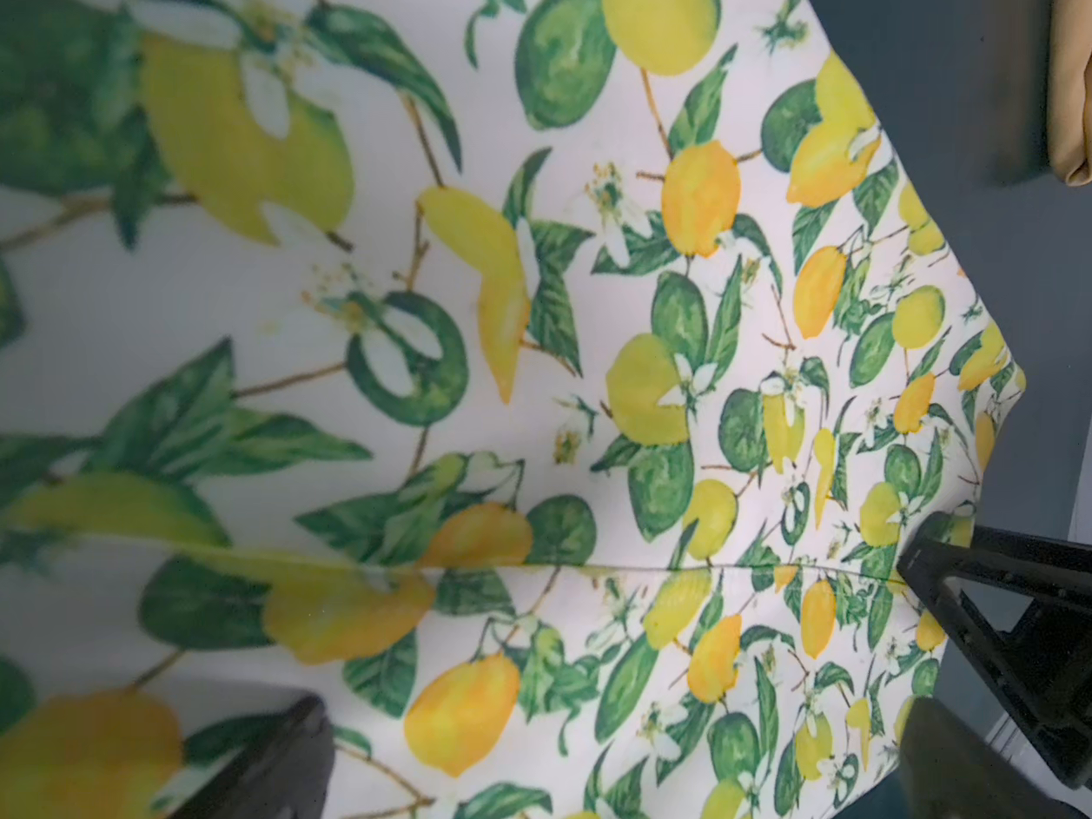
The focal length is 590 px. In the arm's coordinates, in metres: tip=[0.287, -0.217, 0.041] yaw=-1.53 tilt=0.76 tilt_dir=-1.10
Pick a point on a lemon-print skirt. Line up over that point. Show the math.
Lemon-print skirt: pixel (393, 334)
Where the gripper would land: (505, 658)
Error right in the image: about -0.019 m
Error up in the image: about 0.062 m
Image right, in the arm's axes = (cos(yaw), sin(yaw)) = (cos(-1.53), sin(-1.53)) = (0.041, -0.999)
Image up, in the arm's axes = (-sin(yaw), cos(yaw)) = (0.999, 0.041)
Move = error right * image right + error up * image up = -0.019 * (0.041, -0.999) + 0.062 * (0.999, 0.041) = (0.061, 0.022) m
Goal = tip + move = (0.287, -0.217) + (0.061, 0.022) = (0.348, -0.195) m
Length of the move = sqrt(0.061^2 + 0.022^2) = 0.065 m
Lined up already (within 0.02 m)? 0.065 >= 0.02, so no
